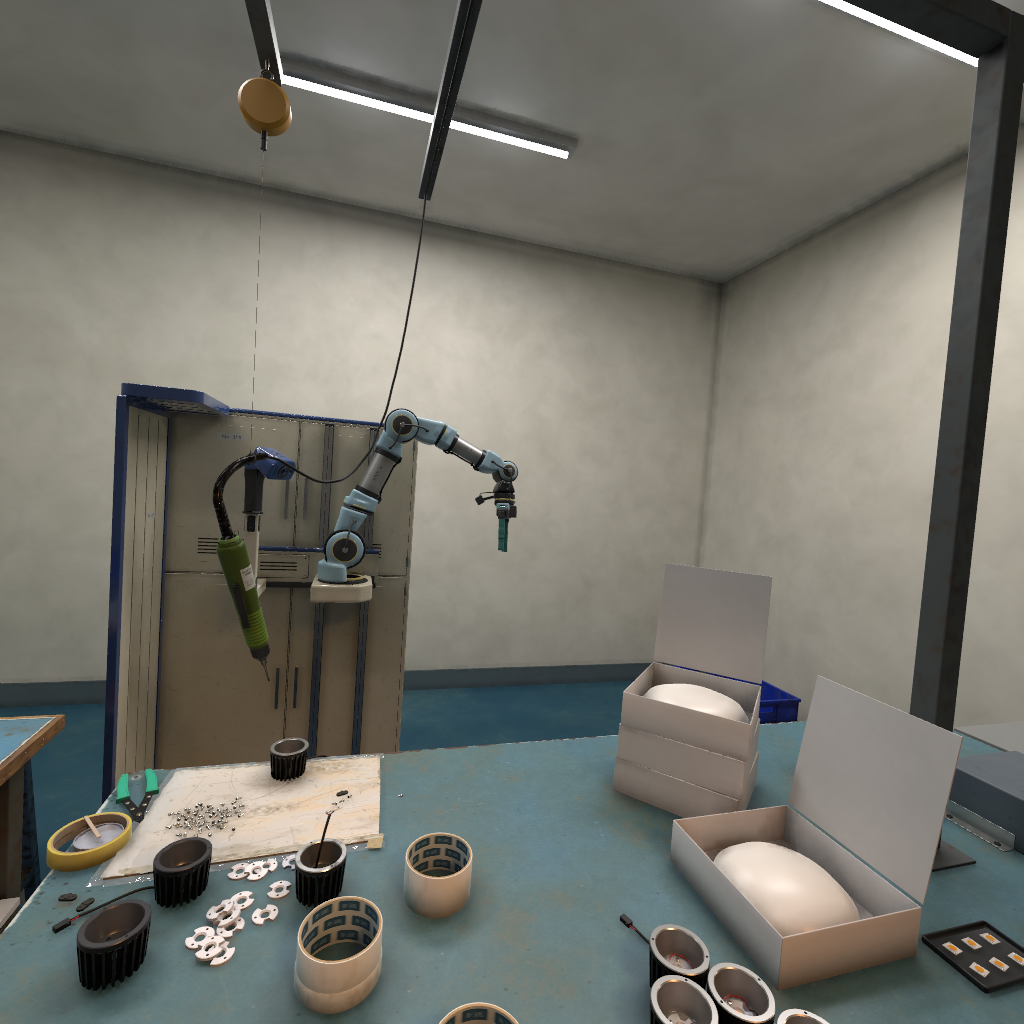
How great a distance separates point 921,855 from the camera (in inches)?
24.39

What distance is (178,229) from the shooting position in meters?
2.71

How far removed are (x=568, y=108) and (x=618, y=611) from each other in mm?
2780

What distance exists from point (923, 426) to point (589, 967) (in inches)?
102.01

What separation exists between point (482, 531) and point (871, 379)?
86.75 inches

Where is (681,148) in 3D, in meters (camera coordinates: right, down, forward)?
(0.739, -1.585, 2.281)

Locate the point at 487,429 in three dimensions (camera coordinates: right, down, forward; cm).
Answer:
(-15.2, -51.1, 324.2)

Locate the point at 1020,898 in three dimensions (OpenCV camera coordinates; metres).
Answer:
(0.695, 0.528, 0.714)

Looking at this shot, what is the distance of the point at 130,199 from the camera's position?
264.8 centimetres

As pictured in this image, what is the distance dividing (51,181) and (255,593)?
2999mm

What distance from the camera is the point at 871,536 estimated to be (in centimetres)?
249.9

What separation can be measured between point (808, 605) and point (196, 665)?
284.5 centimetres

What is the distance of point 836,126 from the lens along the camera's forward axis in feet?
6.85

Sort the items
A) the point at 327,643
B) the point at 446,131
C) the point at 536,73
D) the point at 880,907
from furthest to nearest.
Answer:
the point at 536,73
the point at 327,643
the point at 446,131
the point at 880,907

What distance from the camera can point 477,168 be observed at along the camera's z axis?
2527 mm

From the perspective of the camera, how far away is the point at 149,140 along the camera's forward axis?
8.158ft

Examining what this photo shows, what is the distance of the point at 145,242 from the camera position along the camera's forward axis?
267.7 cm

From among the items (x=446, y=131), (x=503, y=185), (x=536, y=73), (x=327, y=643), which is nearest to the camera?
(x=446, y=131)

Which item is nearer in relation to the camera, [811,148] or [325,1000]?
[325,1000]

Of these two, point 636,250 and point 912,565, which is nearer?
point 912,565

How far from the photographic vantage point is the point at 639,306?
348.2 centimetres

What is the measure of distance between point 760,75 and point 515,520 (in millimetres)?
2342

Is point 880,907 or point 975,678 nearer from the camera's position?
point 880,907
